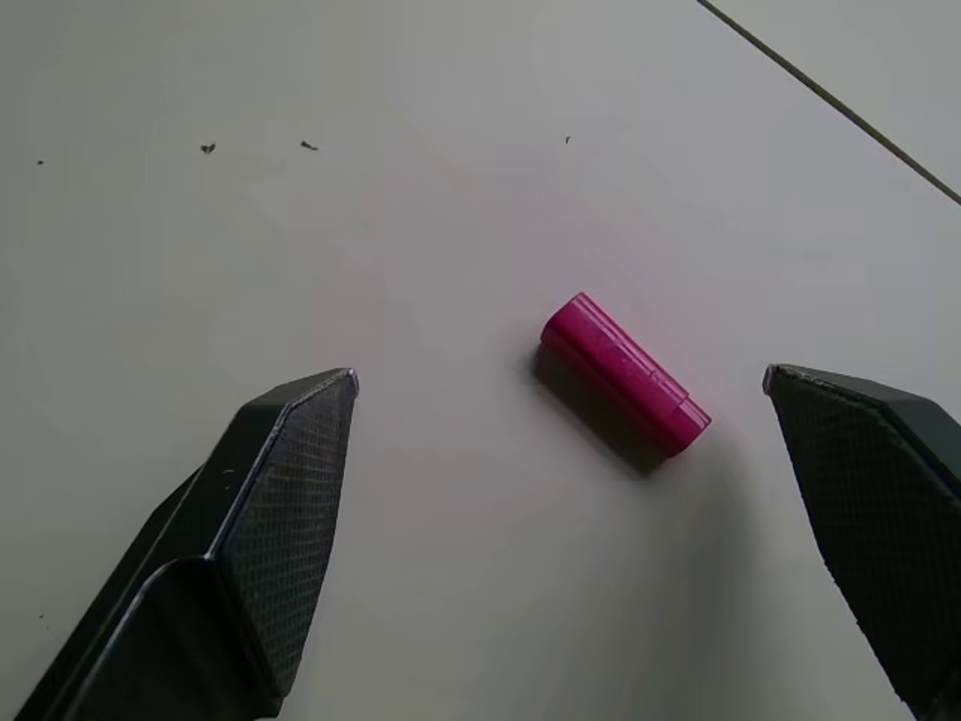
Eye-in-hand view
[request] The length of the cap is what? Reply in plain English.
[reply] The actual length of the cap is close to 3.3 centimeters.
[request] Planning a pinch grasp on the cap: how wide is it? Reply in plain English.
[reply] The physical width of the cap comes out to 1.0 centimeters.
[request] I'd like the distance from the camera to the cap. Reply in plain English.
[reply] The cap has a depth from the camera of 10.4 centimeters.
